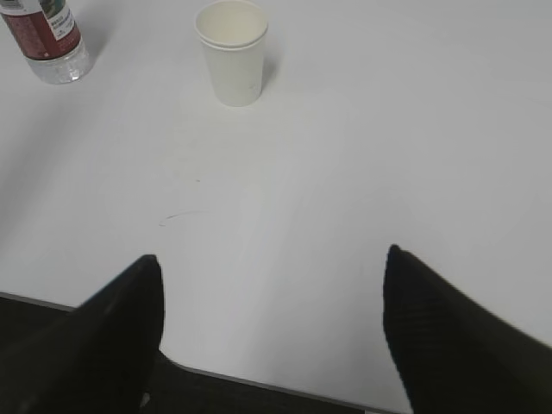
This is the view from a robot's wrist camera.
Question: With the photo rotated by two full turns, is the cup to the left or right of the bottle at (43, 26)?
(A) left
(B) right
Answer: B

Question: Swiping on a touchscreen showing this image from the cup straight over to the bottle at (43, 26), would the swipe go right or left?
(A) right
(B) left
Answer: B

